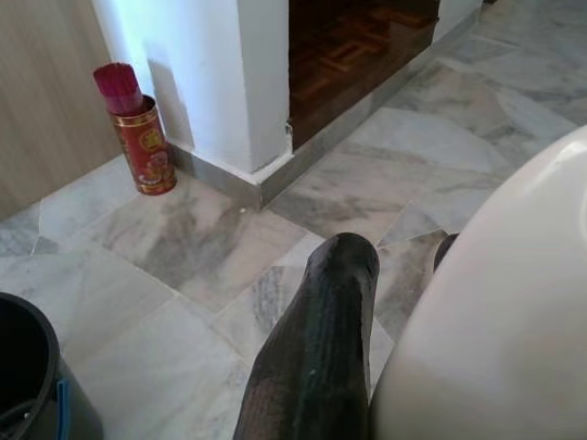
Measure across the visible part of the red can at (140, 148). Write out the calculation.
Physical span ≈ 9.4 cm
Edge pixels: (125, 155), (164, 140)
Apparent span = √((164 - 125)² + (155 - 140)²) = 42 px
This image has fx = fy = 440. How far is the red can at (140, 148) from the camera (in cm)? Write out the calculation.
Depth = focal length × physical span / apparent span = 440 × 9.4 / 42 = 98.5 cm
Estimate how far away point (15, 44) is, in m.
0.885
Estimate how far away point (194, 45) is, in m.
0.889
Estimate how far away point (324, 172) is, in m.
1.248
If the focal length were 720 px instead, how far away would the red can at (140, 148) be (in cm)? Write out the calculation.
Depth = focal length × physical span / apparent span = 720 × 9.4 / 42 = 161.1 cm
